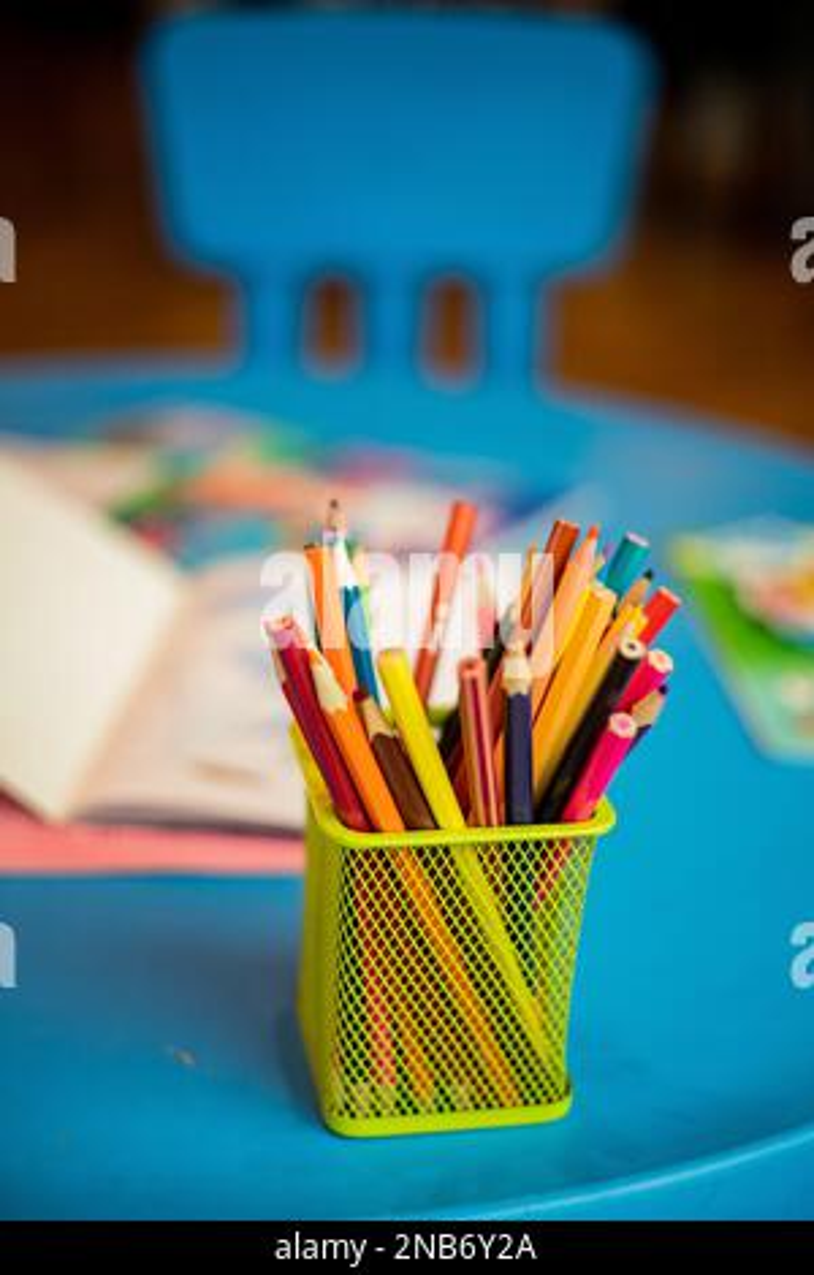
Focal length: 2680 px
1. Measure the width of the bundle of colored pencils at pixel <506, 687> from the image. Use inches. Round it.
approximately 5in
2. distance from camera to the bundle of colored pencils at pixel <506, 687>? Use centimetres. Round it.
approximately 84cm
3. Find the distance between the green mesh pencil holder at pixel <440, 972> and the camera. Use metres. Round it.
approximately 0.88m
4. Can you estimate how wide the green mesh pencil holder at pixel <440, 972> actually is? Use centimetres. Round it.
approximately 9cm
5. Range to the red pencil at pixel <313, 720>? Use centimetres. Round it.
approximately 85cm
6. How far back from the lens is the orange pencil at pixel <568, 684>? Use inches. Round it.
approximately 34in
